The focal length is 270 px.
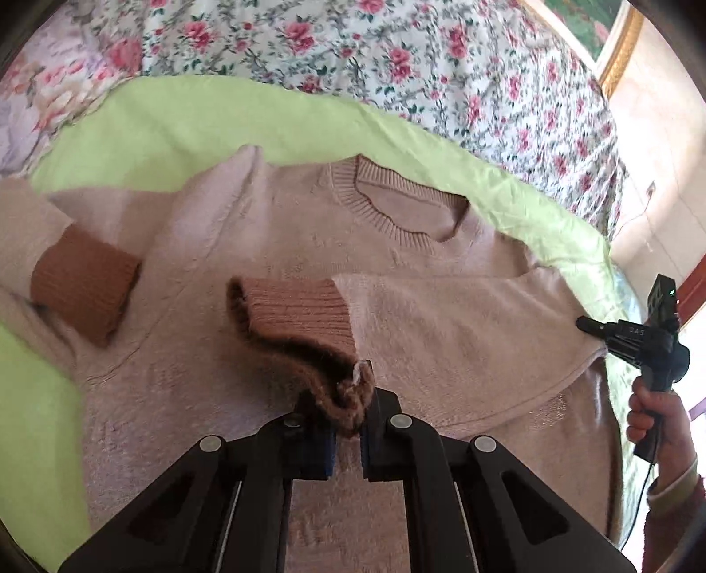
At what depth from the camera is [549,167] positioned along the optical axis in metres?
0.426

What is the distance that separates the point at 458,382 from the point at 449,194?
21.1 centimetres

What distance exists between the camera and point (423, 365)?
0.160 metres

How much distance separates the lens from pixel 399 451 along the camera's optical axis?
0.067 meters

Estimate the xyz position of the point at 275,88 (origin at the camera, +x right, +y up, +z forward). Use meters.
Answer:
(-0.094, 0.245, 0.261)

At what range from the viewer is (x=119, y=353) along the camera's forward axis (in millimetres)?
101

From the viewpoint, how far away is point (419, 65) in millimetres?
287

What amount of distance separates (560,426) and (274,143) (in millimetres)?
375

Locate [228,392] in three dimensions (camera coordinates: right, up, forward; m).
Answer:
(-0.061, -0.052, 0.116)

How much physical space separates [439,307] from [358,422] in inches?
5.38

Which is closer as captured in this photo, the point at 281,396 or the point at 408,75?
the point at 281,396

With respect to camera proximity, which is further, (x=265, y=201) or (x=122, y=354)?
(x=265, y=201)

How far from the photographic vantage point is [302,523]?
0.095 metres

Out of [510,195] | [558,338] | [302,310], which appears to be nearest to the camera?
[302,310]

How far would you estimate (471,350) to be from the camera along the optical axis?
0.580ft

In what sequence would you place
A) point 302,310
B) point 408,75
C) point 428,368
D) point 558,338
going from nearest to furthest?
point 302,310 → point 428,368 → point 558,338 → point 408,75

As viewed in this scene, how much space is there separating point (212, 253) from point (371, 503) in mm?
168

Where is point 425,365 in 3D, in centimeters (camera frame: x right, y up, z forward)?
(4.5, -4.9, 16.0)

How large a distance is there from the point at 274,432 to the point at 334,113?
1.099 feet

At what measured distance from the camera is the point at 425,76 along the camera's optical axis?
303mm

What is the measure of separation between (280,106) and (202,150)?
11.4 centimetres

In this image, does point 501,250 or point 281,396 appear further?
point 501,250

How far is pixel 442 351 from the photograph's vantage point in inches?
6.68
